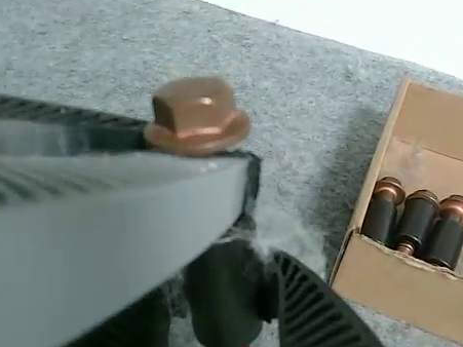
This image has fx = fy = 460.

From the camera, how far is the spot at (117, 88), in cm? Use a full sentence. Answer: The z-distance from the camera to the spot at (117, 88) is 36.4 cm.
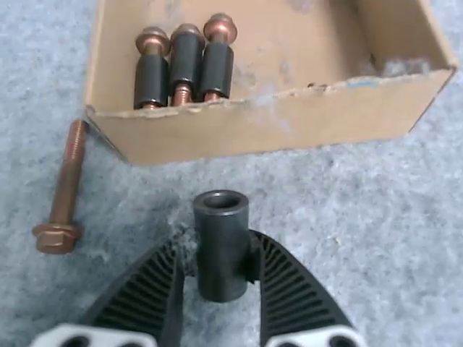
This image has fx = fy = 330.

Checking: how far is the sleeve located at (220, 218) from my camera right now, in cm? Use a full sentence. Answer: Along the camera's viewing axis, the sleeve located at (220, 218) is 10.1 cm out.
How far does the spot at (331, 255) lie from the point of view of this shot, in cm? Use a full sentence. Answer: Measured from the camera, the spot at (331, 255) is 15.3 cm away.
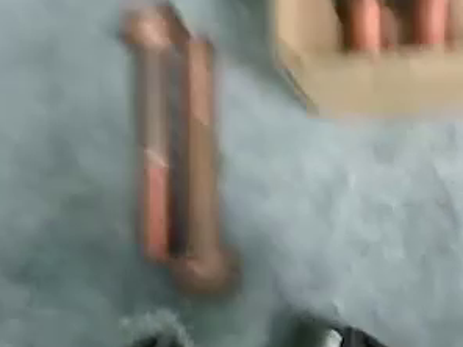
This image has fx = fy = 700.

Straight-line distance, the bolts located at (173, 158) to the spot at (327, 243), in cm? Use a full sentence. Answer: As the crow flies, the bolts located at (173, 158) to the spot at (327, 243) is 4.9 cm.
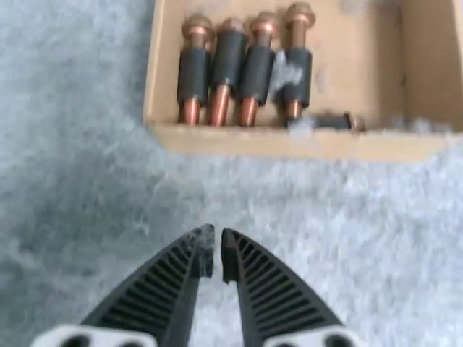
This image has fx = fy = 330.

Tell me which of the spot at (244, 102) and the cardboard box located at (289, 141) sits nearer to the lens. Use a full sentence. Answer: Comparing how far the spot at (244, 102) and the cardboard box located at (289, 141) are from the camera, the nearer is the cardboard box located at (289, 141).
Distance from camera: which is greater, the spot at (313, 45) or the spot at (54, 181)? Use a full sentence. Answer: Between the spot at (313, 45) and the spot at (54, 181), the one lying at greater depth is the spot at (313, 45).
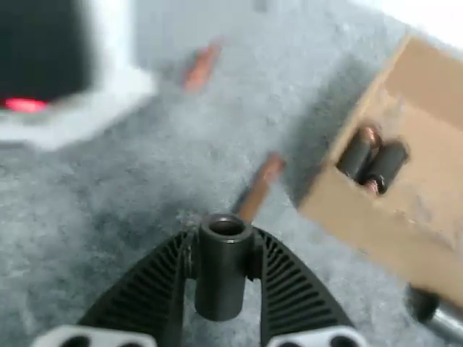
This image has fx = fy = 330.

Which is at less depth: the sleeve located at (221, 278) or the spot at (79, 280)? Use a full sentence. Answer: When the sleeve located at (221, 278) and the spot at (79, 280) are compared by distance to the camera, the closer is the sleeve located at (221, 278).
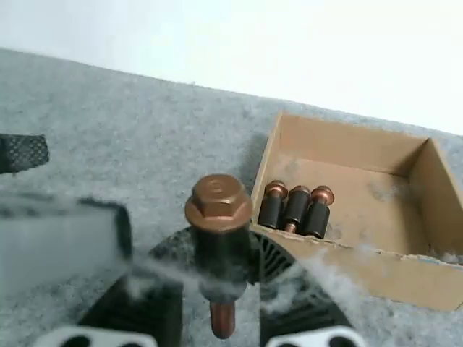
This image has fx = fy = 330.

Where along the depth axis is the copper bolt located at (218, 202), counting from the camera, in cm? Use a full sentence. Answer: The copper bolt located at (218, 202) sits 9.5 cm from the camera.
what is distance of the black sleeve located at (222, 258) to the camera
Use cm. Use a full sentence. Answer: The z-distance from the camera to the black sleeve located at (222, 258) is 10.4 cm.
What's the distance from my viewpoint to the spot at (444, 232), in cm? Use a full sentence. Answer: Along the camera's viewing axis, the spot at (444, 232) is 25.4 cm out.
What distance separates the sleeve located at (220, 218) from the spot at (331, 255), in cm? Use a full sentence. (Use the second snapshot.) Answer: The distance from the sleeve located at (220, 218) to the spot at (331, 255) is 7.5 cm.
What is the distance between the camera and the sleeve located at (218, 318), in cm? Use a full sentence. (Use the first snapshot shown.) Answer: Measured from the camera, the sleeve located at (218, 318) is 10.9 cm away.
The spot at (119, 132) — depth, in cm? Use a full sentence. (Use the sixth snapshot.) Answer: From the lens, the spot at (119, 132) is about 38.0 cm away.
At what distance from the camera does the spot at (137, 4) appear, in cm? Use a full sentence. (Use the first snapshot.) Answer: From the look of it, the spot at (137, 4) is 49.7 cm from the camera.
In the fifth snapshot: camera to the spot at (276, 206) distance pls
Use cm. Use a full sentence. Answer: Relative to the camera, the spot at (276, 206) sits at a depth of 19.8 cm.
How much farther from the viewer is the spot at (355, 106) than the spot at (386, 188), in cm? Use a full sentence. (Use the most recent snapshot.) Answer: Taking the spot at (386, 188) as the reference, the spot at (355, 106) is farther away by 14.0 cm.
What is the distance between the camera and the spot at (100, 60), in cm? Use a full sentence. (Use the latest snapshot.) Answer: The spot at (100, 60) lies at roughly 52.5 cm from the camera.
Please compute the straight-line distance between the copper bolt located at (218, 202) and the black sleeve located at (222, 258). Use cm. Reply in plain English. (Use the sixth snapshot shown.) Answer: Straight-line distance, the copper bolt located at (218, 202) to the black sleeve located at (222, 258): 2.0 cm.
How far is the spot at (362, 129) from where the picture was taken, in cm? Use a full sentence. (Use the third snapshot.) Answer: Seen from the camera, the spot at (362, 129) lies at a depth of 18.6 cm.
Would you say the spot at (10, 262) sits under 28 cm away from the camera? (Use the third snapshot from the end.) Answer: yes
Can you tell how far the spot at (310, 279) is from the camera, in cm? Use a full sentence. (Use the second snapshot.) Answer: Looking through the camera, the spot at (310, 279) is about 9.6 cm away.
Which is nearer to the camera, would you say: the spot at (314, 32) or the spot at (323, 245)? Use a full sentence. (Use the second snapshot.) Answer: Depth-wise, of the spot at (314, 32) and the spot at (323, 245), the nearer is the spot at (323, 245).
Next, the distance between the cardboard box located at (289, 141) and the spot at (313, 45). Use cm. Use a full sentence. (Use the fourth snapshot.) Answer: The spot at (313, 45) lies at a distance from the cardboard box located at (289, 141) of about 9.5 cm.
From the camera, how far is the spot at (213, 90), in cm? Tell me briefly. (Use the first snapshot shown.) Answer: The spot at (213, 90) is at a depth of 8.9 cm.
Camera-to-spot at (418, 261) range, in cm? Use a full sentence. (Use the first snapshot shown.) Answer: From the lens, the spot at (418, 261) is about 19.7 cm away.
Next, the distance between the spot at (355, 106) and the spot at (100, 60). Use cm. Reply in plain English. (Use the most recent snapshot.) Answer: Straight-line distance, the spot at (355, 106) to the spot at (100, 60): 40.3 cm.
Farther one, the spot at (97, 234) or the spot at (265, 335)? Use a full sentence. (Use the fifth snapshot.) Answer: From the camera's viewpoint, the farther of the spot at (97, 234) and the spot at (265, 335) is the spot at (97, 234).
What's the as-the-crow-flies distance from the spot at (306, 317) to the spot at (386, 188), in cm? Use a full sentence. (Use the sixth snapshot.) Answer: The 3D distance between the spot at (306, 317) and the spot at (386, 188) comes to 28.1 cm.
